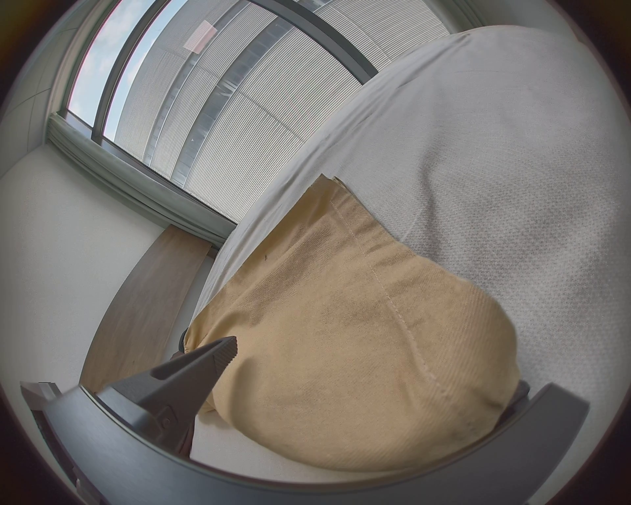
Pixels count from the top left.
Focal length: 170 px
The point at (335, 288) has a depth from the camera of 10.4cm.
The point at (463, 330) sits 4.8cm from the camera.
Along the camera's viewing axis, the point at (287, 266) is 14.0cm out.
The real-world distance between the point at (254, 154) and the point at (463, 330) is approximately 124.8cm.
